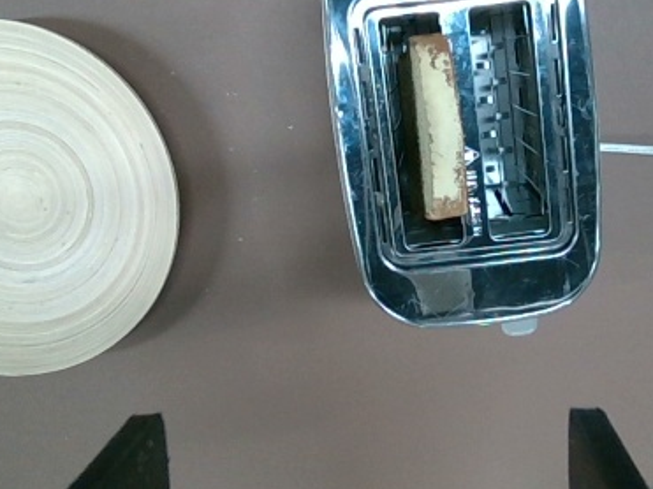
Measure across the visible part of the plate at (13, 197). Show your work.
Actual size ≈ 30.0 cm
Edges: (13, 21), (13, 373)
Size in the image = 373 − 21 = 352 px
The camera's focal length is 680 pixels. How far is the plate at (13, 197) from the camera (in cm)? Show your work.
Distance from the camera = focal length × actual size ÷ size in the image = 680 × 30.0 ÷ 352 = 58.0 cm
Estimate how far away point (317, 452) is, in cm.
63.6
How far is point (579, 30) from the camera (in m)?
0.39
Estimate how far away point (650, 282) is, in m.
0.60
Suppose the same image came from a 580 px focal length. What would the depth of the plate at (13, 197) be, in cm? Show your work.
Distance from the camera = focal length × actual size ÷ size in the image = 580 × 30.0 ÷ 352 = 49.4 cm
